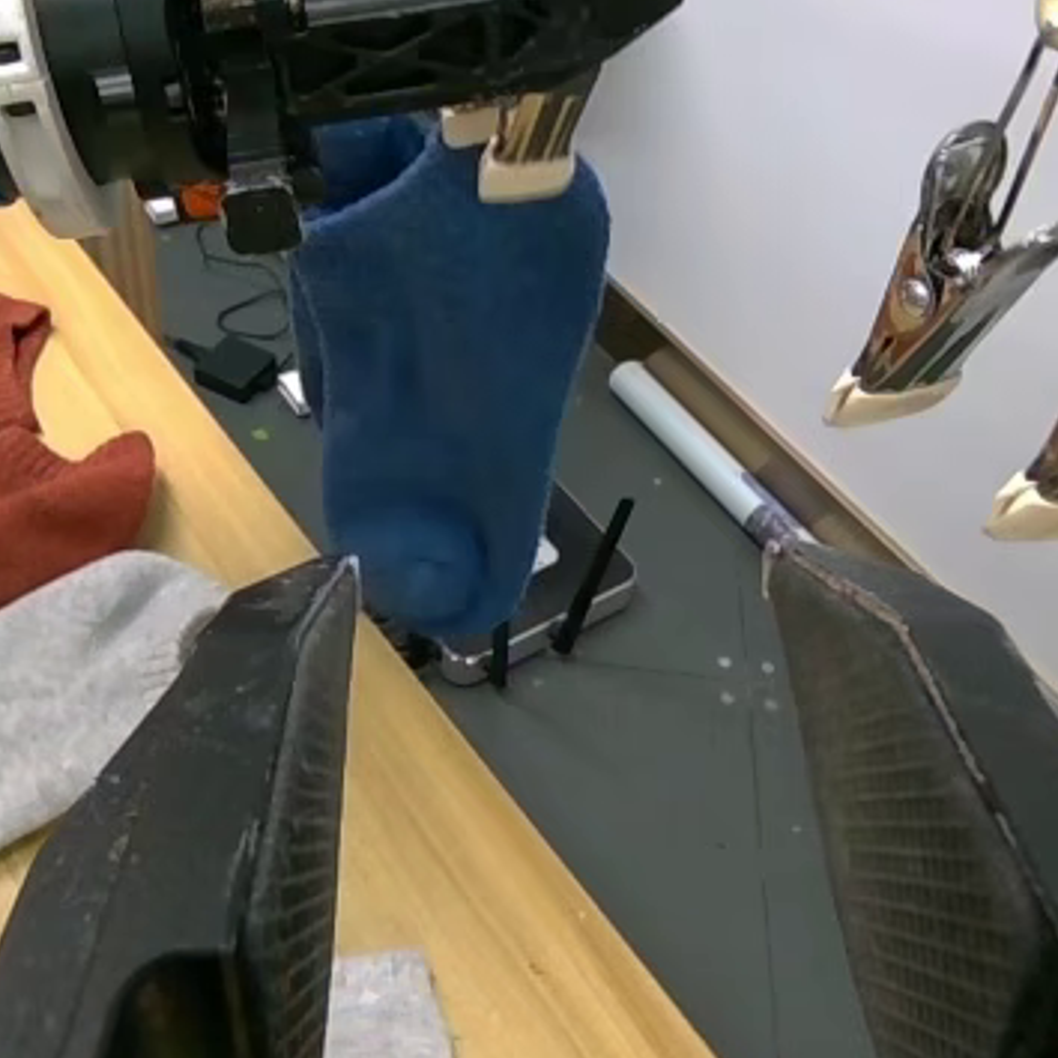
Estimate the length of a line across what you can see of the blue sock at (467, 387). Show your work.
Real size ≈ 10.0 cm
Endpoints: (298, 350), (563, 408)
Apparent size = √((563 − 298)² + (408 − 350)²) = 271 px
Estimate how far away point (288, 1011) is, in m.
0.067
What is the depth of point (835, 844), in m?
0.090
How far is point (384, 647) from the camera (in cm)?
39.2
